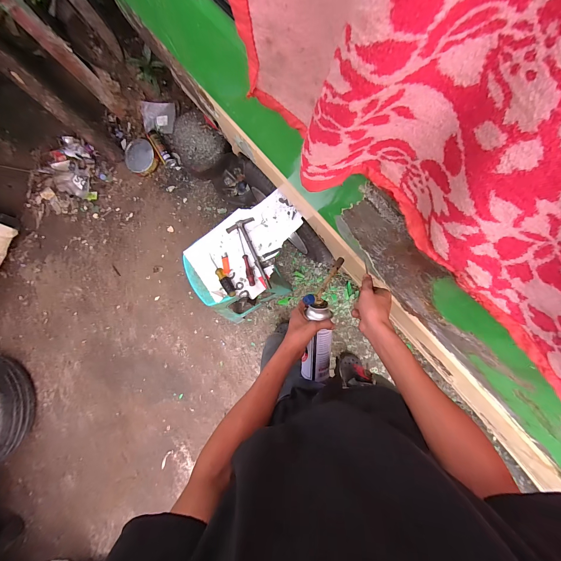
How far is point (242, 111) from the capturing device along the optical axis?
1152 mm

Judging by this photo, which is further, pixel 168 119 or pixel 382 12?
pixel 168 119

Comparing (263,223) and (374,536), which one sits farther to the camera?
(263,223)

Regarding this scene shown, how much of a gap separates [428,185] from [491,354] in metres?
0.354

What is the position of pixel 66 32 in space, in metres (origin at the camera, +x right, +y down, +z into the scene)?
(-0.916, -1.061, 1.148)

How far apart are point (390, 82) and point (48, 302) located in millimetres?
1920

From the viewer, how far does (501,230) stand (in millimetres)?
262

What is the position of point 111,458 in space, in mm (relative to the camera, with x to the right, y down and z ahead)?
(-861, 910, 1369)

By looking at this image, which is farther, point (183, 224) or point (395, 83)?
point (183, 224)

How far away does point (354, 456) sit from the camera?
29.9 cm

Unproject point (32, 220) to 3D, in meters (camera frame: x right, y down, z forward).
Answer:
(-1.451, -0.351, 1.570)

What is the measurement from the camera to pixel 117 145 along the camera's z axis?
1.477 m

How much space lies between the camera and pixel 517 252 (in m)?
0.274

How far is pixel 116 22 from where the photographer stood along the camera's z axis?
1.160 m

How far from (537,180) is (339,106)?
174mm

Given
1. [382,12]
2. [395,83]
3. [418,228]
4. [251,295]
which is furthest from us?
[251,295]

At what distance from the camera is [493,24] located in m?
0.177

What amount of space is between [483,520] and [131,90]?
1914 mm

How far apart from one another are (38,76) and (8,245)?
89.9cm

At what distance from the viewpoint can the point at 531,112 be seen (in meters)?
0.190

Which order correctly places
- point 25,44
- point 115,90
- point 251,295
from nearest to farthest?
point 251,295 → point 25,44 → point 115,90

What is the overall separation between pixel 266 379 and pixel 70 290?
60.49 inches

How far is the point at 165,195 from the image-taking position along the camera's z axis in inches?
58.91
